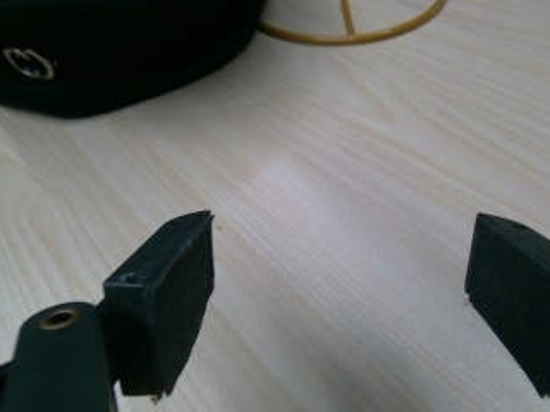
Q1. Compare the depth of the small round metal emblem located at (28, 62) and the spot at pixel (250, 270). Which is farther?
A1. small round metal emblem located at (28, 62)

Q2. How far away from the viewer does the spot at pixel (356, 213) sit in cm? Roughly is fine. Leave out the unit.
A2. 17

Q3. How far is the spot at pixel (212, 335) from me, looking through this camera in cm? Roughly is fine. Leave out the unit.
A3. 14

